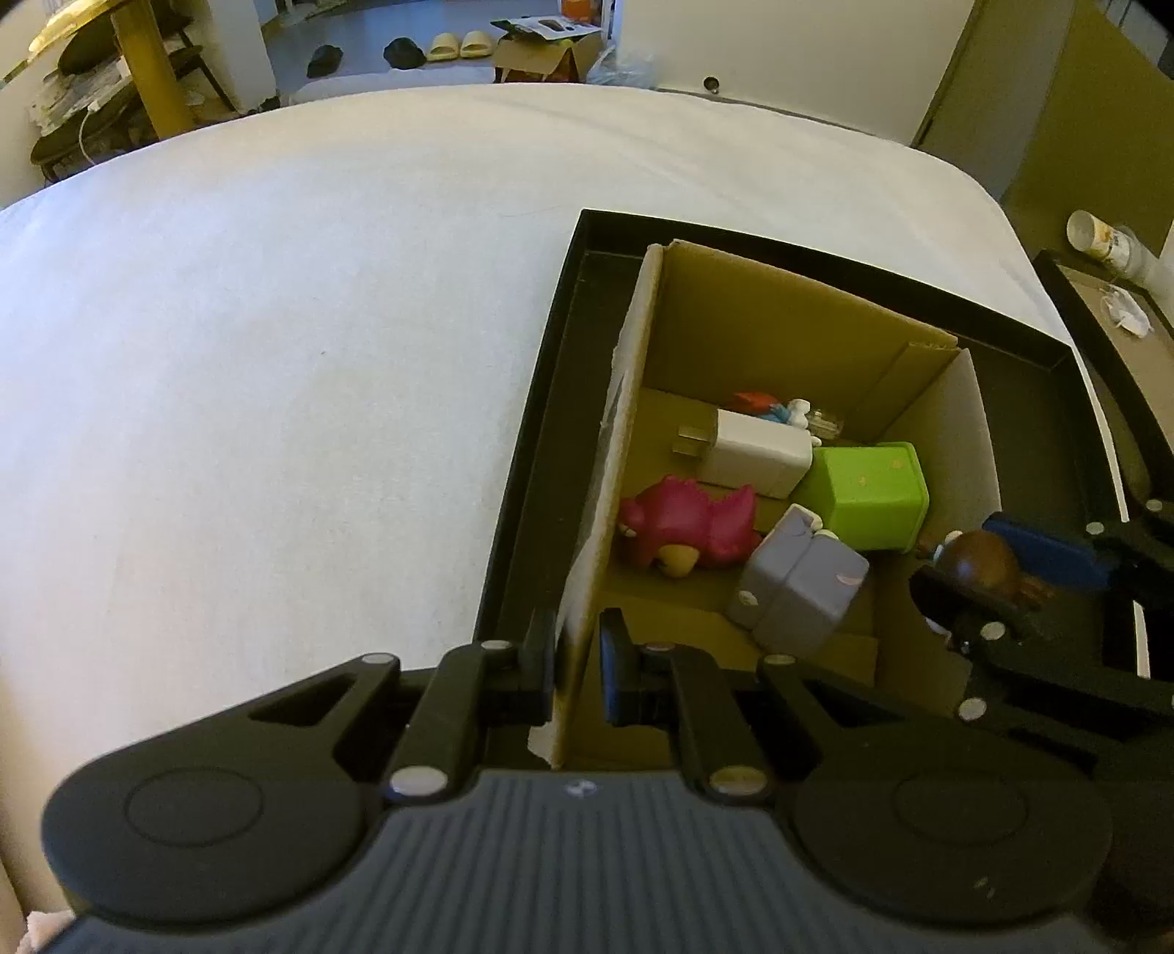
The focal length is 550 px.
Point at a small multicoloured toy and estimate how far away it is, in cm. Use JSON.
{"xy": [670, 525], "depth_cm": 20.6}
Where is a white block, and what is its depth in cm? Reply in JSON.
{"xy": [768, 455], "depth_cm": 21.4}
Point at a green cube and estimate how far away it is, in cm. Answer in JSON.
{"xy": [870, 494], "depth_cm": 19.5}
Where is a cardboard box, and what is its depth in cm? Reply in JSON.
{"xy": [523, 61], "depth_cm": 102.2}
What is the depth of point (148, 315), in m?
0.299
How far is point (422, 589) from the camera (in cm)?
23.1
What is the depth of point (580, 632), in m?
0.127
